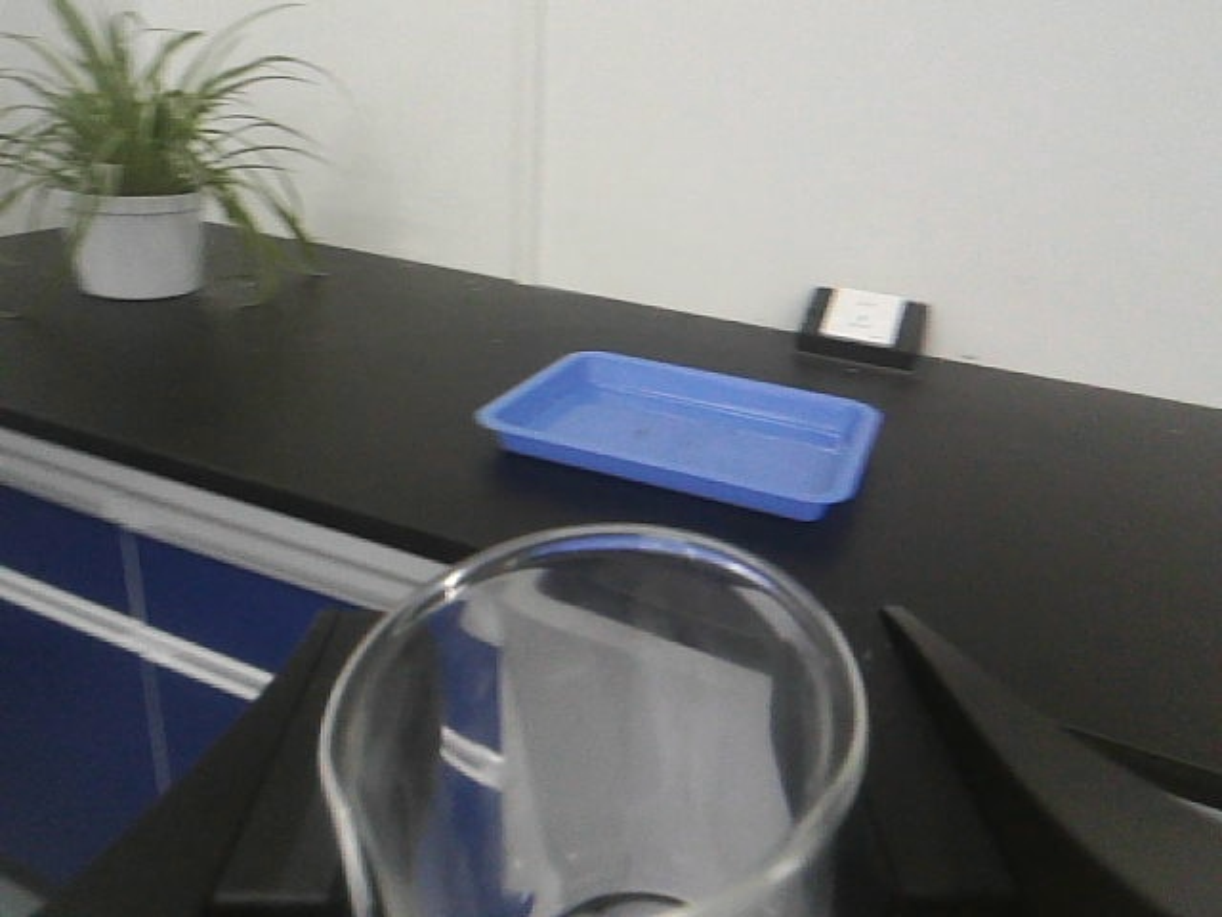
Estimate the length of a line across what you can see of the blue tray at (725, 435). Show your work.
Physical size ≈ 33.5 cm
Edges: (516, 386), (861, 468)
Size in the image = sqrt((861 - 516)^2 + (468 - 386)^2) = 355 px
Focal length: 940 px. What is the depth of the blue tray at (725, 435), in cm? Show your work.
Distance = focal length * physical size / size in the image = 940 * 33.5 / 355 = 88.7 cm
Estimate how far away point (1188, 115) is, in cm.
105.6
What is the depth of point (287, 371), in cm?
100.8
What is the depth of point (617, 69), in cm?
130.3
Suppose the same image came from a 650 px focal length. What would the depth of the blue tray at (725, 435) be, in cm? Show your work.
Distance = focal length * physical size / size in the image = 650 * 33.5 / 355 = 61.3 cm
